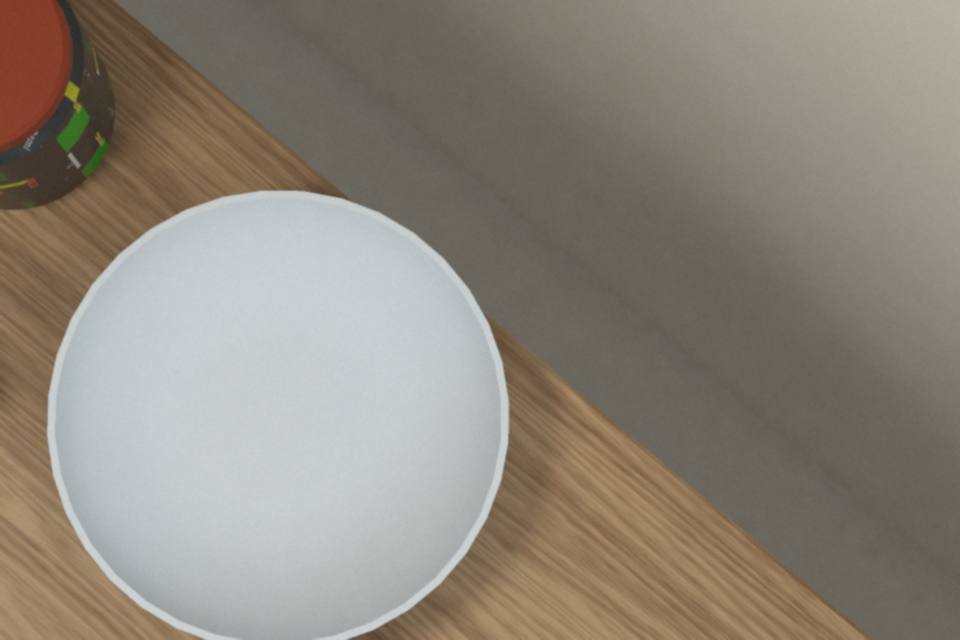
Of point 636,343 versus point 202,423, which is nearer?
point 202,423

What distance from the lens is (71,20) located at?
0.98 m

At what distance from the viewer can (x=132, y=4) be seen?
6.368ft

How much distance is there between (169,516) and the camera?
1064 millimetres

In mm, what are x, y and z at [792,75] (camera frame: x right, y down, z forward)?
(132, -103, 1077)

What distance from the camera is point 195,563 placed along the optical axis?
3.468 feet

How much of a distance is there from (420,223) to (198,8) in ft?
0.78

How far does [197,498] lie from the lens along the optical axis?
1.07 meters

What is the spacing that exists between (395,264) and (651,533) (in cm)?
15.8

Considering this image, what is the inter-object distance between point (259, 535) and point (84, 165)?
0.17m

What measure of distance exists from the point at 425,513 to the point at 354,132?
90.6 cm

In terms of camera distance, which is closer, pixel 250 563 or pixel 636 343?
pixel 250 563

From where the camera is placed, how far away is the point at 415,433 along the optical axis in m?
1.07

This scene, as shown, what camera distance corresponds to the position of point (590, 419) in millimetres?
1083

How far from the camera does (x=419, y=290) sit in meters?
1.06

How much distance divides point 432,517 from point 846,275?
0.35 m

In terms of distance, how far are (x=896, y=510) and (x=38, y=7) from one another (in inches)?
39.95

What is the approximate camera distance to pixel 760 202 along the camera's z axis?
4.325 feet

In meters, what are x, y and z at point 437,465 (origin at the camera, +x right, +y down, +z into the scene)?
(-0.018, 0.061, 1.065)

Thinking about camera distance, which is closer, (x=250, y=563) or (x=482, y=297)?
(x=250, y=563)

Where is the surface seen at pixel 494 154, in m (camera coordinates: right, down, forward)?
(0.010, -0.116, 1.778)
